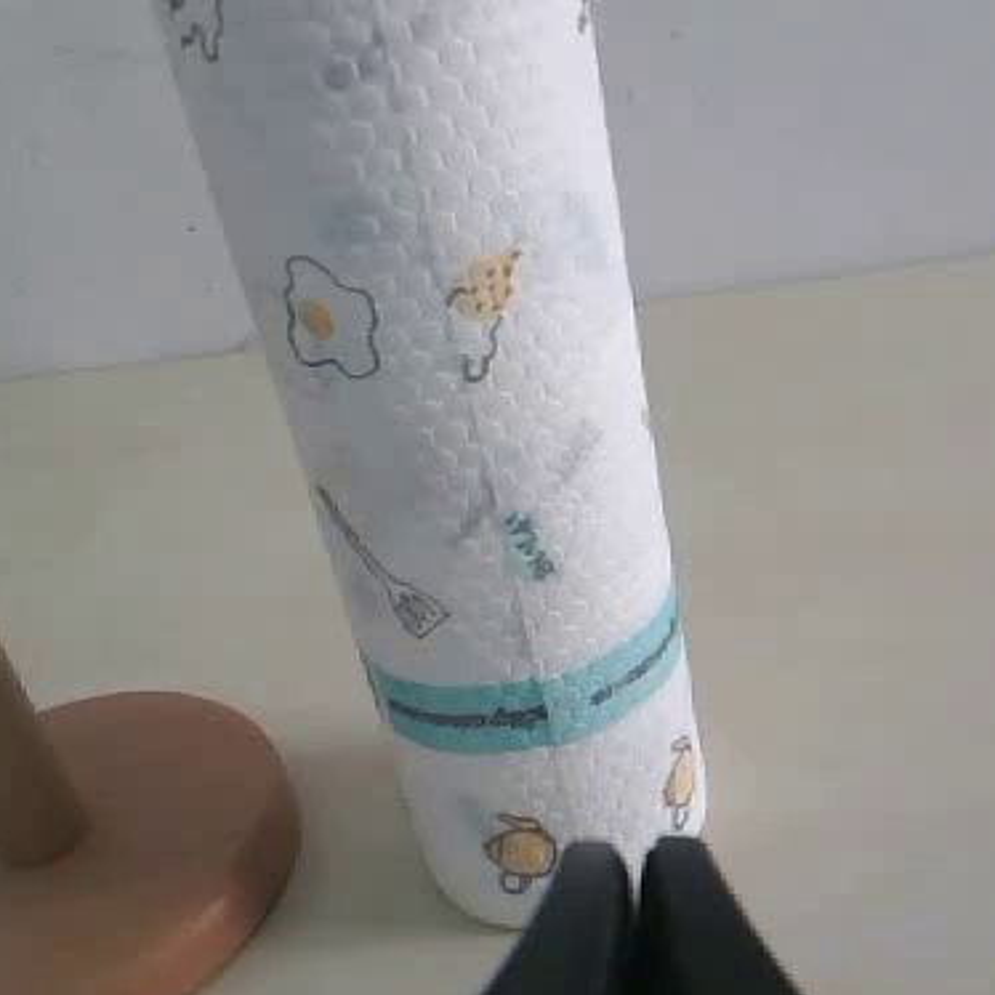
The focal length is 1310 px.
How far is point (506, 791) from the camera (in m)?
0.320
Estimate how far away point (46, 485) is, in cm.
61.1
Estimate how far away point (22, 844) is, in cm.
35.6
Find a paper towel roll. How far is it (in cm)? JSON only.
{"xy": [403, 152], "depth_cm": 23.5}
